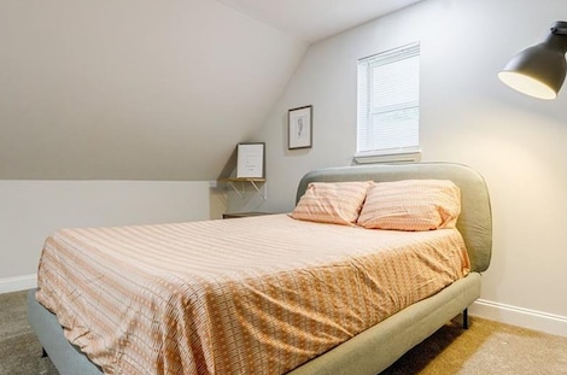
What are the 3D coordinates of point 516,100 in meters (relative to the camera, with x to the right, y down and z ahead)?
(1.59, -0.58, 2.36)

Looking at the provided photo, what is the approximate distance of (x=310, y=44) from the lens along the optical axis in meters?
3.75

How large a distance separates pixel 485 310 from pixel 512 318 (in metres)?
0.17

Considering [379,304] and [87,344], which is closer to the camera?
[87,344]

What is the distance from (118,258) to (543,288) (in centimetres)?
258

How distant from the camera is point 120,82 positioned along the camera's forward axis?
305cm

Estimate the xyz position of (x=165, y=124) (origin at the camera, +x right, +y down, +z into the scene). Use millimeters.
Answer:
(-1234, -645, 3638)

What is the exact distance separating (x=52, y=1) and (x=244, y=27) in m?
1.47

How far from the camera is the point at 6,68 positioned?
253 cm

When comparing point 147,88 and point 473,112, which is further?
point 147,88

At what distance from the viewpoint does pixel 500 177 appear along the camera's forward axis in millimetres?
2435

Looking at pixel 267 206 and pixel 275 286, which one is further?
pixel 267 206

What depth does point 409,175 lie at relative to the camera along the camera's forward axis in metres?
2.66

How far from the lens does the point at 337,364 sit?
1.16 m

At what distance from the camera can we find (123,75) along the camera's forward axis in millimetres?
3010

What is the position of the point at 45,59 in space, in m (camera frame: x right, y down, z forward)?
(-1.76, -0.93, 2.61)

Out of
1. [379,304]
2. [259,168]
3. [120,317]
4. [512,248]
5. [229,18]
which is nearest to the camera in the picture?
[120,317]

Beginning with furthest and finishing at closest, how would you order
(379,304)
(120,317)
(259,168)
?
(259,168)
(379,304)
(120,317)

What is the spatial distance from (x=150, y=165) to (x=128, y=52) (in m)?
1.42

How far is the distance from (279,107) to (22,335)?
3.15 m

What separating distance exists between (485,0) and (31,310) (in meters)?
3.54

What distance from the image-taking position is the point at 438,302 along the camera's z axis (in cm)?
181

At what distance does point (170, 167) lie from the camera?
13.6 ft
